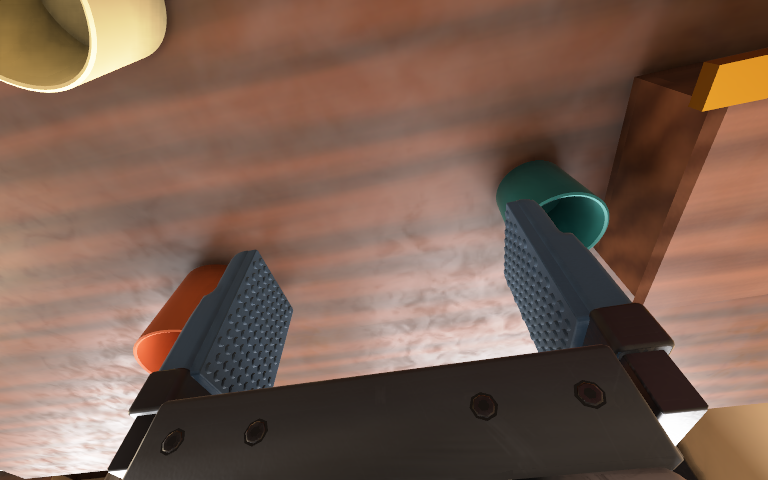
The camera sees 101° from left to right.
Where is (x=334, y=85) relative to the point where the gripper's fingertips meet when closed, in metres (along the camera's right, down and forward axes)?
(-0.036, -0.119, 0.096)

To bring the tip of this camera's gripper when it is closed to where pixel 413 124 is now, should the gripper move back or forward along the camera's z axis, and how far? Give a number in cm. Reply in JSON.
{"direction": "forward", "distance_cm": 11.4}

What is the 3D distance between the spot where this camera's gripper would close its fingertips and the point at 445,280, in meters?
0.231

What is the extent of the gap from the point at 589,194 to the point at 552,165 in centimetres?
5.0

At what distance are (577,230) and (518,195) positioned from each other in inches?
2.37

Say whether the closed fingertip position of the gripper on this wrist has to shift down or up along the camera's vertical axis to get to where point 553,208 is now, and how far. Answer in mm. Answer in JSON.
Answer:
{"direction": "up", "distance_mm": 37}

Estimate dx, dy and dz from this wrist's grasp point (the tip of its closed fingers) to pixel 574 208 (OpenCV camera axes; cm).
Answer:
(15.5, -3.5, 13.0)

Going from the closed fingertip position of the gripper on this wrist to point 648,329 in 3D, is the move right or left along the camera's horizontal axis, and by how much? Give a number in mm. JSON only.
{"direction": "right", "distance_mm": 54}

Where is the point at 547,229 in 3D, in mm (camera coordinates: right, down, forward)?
(50, -3, 97)

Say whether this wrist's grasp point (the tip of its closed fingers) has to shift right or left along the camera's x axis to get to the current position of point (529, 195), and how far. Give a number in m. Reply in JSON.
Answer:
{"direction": "right", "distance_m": 0.104}

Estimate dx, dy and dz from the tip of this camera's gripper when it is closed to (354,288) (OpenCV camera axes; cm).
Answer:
(-3.4, 4.5, 22.4)

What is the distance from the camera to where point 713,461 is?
5.792ft

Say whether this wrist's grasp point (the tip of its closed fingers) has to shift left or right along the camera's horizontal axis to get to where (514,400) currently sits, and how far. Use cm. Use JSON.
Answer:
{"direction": "right", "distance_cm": 2.2}

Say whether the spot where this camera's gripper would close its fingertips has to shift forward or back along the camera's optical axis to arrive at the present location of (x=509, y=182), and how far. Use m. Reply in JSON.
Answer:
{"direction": "forward", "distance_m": 0.130}

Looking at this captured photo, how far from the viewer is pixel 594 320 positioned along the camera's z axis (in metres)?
0.071

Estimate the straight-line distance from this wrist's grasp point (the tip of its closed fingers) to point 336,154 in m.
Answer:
0.155

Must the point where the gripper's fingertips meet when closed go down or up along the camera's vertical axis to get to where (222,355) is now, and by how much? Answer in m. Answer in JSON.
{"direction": "down", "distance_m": 0.025}

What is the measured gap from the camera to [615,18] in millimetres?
205

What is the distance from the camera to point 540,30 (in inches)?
8.22

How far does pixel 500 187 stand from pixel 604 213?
0.078 m
